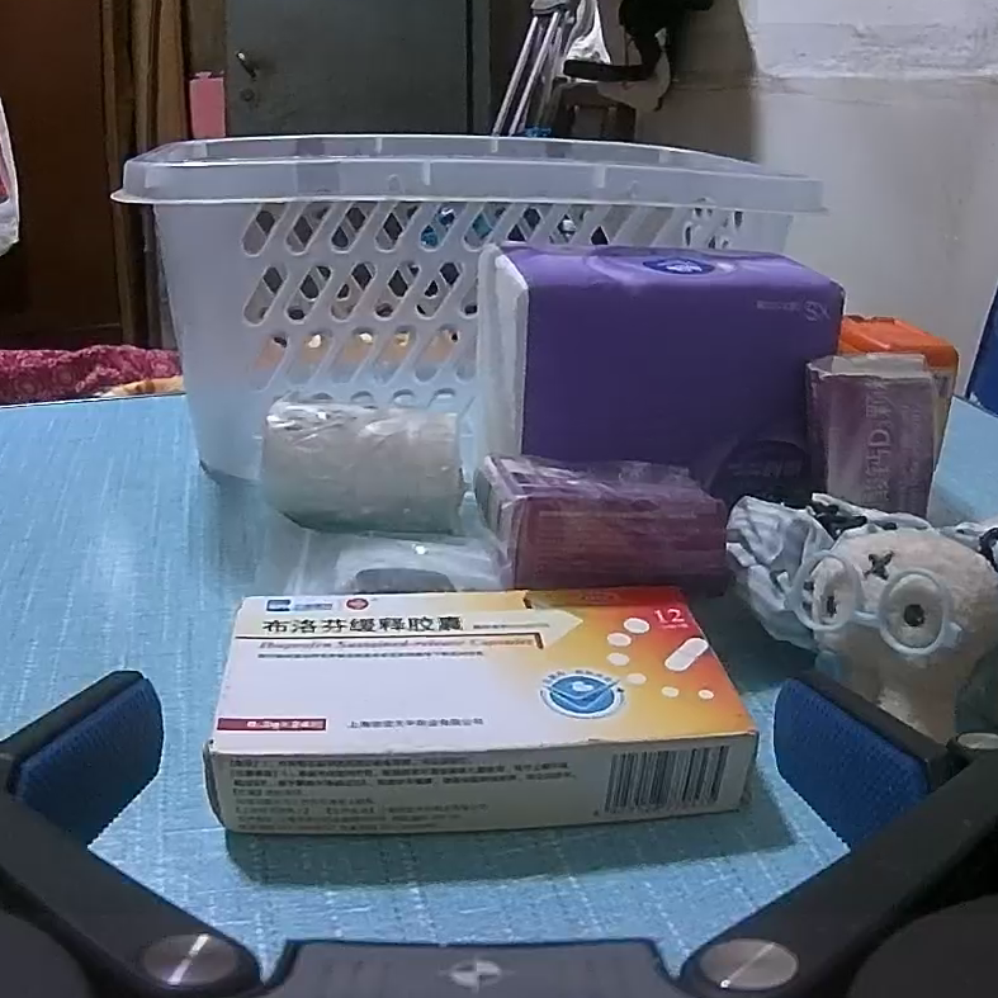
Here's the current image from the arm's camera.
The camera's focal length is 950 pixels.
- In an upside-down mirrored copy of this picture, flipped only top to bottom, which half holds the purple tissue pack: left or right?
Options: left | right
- right
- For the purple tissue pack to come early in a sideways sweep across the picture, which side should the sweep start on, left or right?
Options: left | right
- right
